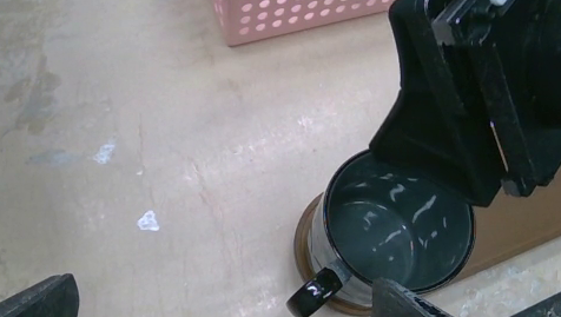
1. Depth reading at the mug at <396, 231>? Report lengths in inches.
14.2
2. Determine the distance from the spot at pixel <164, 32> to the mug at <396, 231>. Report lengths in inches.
10.5
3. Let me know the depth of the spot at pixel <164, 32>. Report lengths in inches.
18.2
